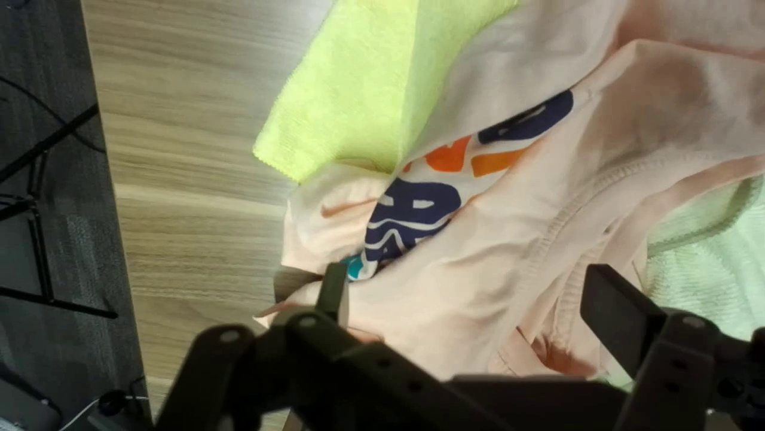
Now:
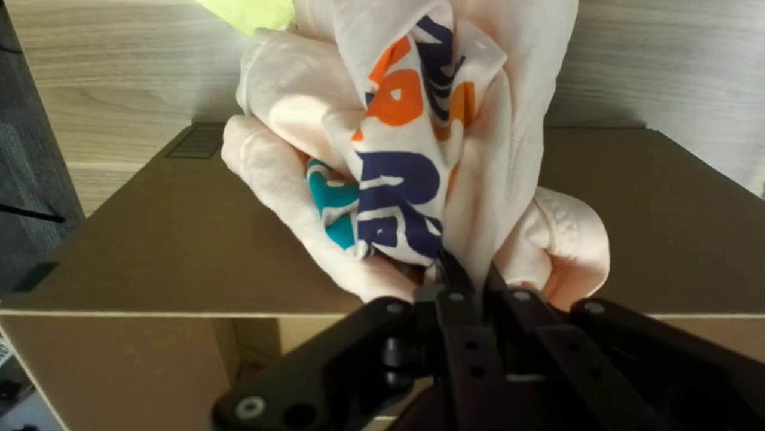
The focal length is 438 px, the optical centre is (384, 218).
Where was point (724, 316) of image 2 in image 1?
out of view
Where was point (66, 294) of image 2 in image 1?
out of view
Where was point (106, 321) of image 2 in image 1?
out of view
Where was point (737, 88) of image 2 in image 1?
out of view
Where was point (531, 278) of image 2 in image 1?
out of view
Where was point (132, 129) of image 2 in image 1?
hidden
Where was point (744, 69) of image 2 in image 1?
out of view
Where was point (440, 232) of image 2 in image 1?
moved
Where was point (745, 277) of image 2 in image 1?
out of view
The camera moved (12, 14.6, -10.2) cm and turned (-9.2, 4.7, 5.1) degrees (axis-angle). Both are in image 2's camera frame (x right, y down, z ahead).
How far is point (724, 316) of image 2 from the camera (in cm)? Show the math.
Match in image 1: out of view, so can't triangulate
Depth ≈ 21.2 cm
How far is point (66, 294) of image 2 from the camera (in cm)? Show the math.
Match in image 1: out of view, so can't triangulate
Depth ≈ 21.7 cm
